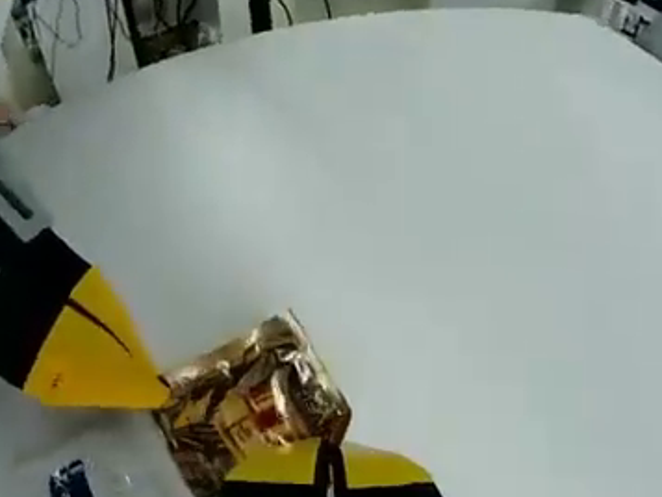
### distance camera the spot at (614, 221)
Measured from the camera, the spot at (614, 221) is 0.203 m away.

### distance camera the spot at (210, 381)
Measured from the camera, the spot at (210, 381) is 0.132 m away.

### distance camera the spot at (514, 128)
Measured from the camera, the spot at (514, 128) is 0.262 m away.

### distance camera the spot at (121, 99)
Measured from the camera, the spot at (121, 99) is 0.286 m away.

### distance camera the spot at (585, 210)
Measured from the camera, the spot at (585, 210) is 0.208 m away.

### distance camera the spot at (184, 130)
Measured from the camera, the spot at (184, 130) is 0.247 m away.

